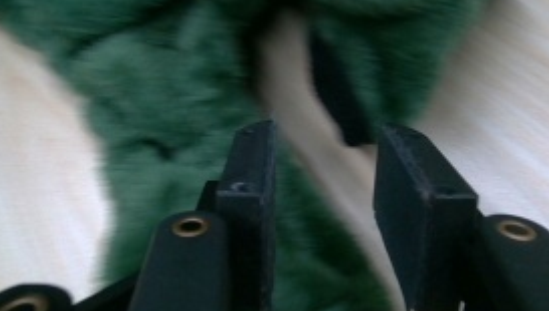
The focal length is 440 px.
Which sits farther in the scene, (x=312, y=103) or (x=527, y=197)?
(x=312, y=103)

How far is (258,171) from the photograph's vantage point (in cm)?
7.8

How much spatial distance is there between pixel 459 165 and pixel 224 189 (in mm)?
91

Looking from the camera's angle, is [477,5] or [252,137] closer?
[252,137]

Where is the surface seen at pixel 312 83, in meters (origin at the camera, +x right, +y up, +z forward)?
(0.012, 0.023, 0.138)

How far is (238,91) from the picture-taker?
0.137m

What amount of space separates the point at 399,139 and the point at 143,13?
0.101m

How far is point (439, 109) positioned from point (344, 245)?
56mm

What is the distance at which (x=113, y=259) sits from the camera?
11.1cm

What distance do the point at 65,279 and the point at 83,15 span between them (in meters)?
0.088

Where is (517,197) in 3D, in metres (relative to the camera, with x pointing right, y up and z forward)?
(0.072, -0.012, 0.129)

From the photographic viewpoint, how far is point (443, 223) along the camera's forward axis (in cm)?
7.0

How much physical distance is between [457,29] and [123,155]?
0.352 ft

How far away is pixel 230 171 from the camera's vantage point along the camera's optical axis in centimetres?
7.8

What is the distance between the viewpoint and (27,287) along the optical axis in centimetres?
6.2

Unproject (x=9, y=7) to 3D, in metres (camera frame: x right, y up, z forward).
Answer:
(-0.105, 0.059, 0.170)

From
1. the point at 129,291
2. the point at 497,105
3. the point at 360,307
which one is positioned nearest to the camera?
the point at 129,291

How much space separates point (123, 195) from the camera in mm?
128

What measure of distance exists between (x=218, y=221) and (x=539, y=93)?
122 mm

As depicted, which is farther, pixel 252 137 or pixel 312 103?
pixel 312 103

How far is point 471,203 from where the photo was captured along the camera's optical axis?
0.069 metres

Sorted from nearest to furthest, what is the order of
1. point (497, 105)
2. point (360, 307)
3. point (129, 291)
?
point (129, 291)
point (360, 307)
point (497, 105)

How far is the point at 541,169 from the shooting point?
0.429 ft
